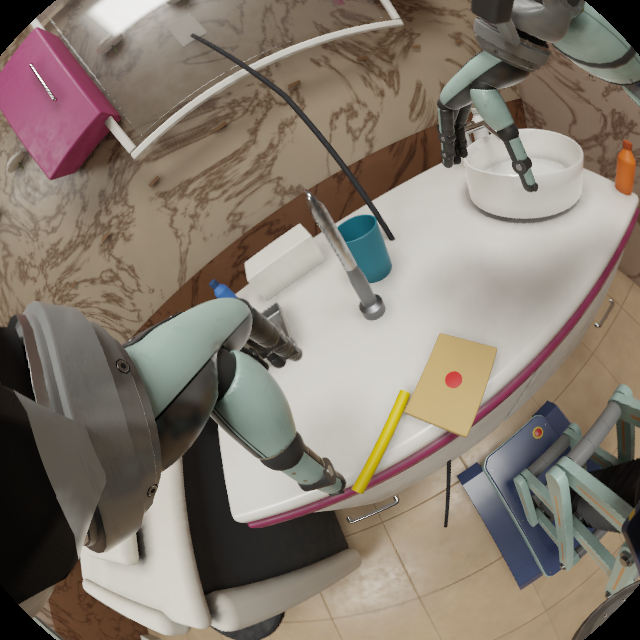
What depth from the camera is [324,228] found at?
33.4 cm

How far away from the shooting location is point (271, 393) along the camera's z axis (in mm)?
90

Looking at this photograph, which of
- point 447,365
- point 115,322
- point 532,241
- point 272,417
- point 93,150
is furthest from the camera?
point 115,322

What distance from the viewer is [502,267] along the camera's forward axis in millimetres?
381

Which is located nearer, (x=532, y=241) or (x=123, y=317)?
(x=532, y=241)

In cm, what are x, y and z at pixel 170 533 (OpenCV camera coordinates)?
(-29.9, 42.7, 30.5)

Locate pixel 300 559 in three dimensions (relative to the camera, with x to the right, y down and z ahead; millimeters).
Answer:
(-65, 796, 558)

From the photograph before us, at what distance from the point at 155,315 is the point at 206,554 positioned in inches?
38.60

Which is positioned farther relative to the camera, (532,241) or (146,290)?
(146,290)

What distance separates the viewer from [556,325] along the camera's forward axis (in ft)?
0.901

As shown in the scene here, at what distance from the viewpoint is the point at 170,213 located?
0.763 meters

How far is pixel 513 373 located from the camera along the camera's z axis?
28.6 cm

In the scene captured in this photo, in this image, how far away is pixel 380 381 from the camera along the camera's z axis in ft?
1.264

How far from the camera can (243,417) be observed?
0.270 feet

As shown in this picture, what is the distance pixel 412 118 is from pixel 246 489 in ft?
4.482

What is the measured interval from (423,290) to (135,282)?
107.5cm

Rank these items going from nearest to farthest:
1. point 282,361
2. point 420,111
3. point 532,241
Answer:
point 282,361, point 532,241, point 420,111

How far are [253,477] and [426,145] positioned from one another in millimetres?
1342

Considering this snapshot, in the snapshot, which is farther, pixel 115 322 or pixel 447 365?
pixel 115 322

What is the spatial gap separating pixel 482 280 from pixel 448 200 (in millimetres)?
317

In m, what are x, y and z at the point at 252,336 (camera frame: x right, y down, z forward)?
(-0.042, 0.010, 0.151)

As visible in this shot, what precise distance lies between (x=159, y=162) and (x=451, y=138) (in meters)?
0.905

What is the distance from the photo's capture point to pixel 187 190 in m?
0.738
